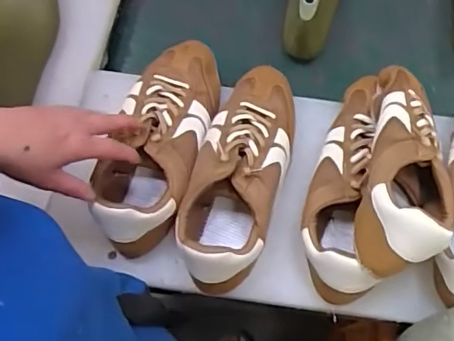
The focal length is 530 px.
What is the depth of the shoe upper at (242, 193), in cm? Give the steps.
Endpoints: (271, 66), (202, 291)
Actual size ≈ 25.1 cm
Apparent size = √((271 - 202)² + (291 - 66)²) = 235 px
Distance from the camera = focal length × actual size / apparent size = 530 × 25.1 / 235 = 56.6 cm
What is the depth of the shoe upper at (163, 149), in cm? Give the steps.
Endpoints: (200, 41), (116, 250)
Actual size ≈ 24.8 cm
Apparent size = √((200 - 116)² + (250 - 41)²) = 225 px
Distance from the camera = focal length × actual size / apparent size = 530 × 24.8 / 225 = 58.4 cm
